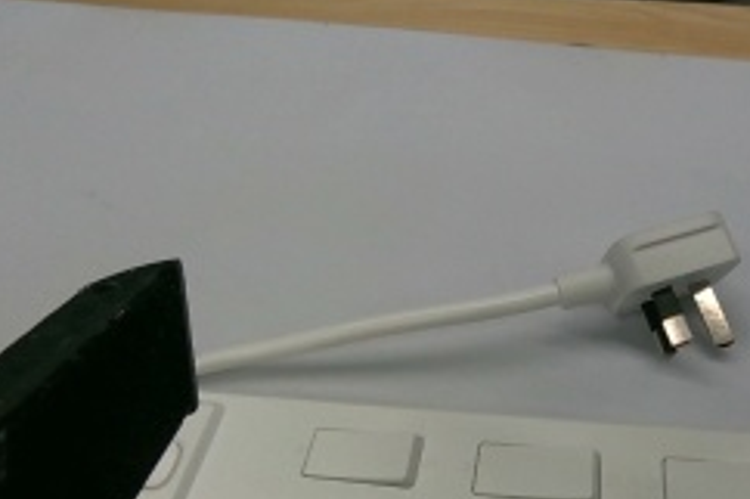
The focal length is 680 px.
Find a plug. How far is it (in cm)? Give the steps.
Position in the image: (664, 261)
Opposite edges: (563, 298), (717, 280)
Size in pixels = sqrt((717 - 563)**2 + (298 - 280)**2) = 155 px
Actual size ~ 4.7 cm
Distance from the camera = focal length * actual size / size in pixels = 680 * 4.7 / 155 = 20.6 cm
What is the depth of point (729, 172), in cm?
26.4
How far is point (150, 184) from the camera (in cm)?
31.6
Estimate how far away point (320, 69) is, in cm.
37.3
